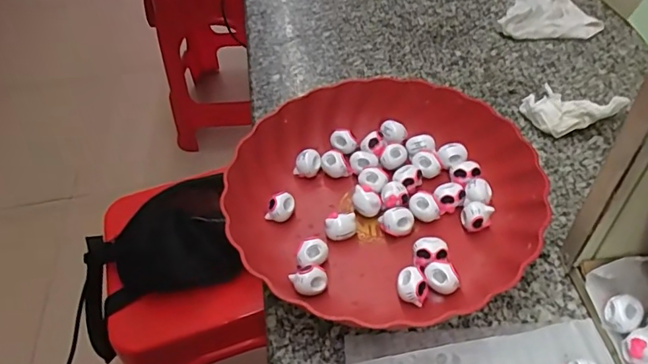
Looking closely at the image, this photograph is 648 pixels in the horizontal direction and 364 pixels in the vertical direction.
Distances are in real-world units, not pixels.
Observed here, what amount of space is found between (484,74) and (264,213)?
301 mm

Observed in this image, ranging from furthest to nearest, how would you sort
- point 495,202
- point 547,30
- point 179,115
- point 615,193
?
1. point 179,115
2. point 547,30
3. point 495,202
4. point 615,193

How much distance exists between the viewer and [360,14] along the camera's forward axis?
26.42 inches

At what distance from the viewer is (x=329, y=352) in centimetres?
35.4

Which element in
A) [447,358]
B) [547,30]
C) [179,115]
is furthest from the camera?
[179,115]

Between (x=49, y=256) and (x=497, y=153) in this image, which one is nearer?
(x=497, y=153)

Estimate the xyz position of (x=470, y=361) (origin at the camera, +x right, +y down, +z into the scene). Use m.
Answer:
(0.098, 0.120, 0.336)

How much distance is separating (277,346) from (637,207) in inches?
10.03

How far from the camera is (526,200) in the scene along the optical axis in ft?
1.293

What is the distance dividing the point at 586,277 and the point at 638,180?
87 millimetres

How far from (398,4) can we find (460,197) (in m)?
0.367

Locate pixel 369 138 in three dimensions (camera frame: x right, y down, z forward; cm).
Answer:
(4.3, -4.1, 46.8)

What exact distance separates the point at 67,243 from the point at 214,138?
0.631 m

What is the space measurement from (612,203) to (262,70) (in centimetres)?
40.0

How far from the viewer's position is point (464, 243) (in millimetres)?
402

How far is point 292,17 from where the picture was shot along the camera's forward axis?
67.1 cm

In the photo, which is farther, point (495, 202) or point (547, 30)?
point (547, 30)

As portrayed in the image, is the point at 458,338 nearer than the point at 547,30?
Yes

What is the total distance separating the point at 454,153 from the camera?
0.447 metres

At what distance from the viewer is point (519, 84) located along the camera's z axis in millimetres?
542

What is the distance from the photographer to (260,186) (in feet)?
1.434

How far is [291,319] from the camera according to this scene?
14.65 inches

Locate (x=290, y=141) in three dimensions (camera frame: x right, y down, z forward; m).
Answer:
(-0.031, -0.037, 0.465)
